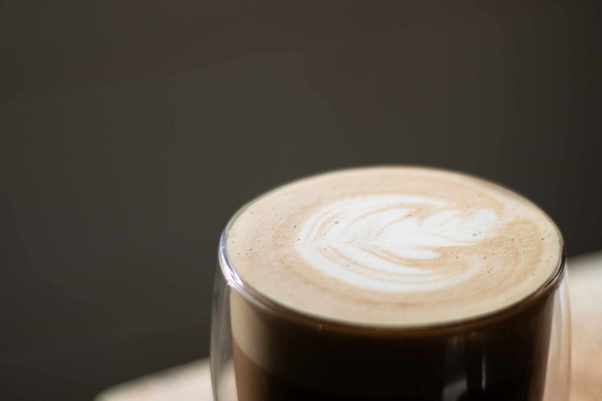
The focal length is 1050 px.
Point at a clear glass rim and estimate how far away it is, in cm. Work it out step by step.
Location: (378, 327)
Opposite edges: (223, 273), (557, 284)
Apparent span = sqrt((557 - 223)^2 + (284 - 273)^2) = 334 px
Real span ≈ 7.9 cm
Distance from the camera = focal length * real span / apparent span = 1050 * 7.9 / 334 = 24.8 cm
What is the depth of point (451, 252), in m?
0.27
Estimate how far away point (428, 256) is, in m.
0.27
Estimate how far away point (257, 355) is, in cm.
26.1
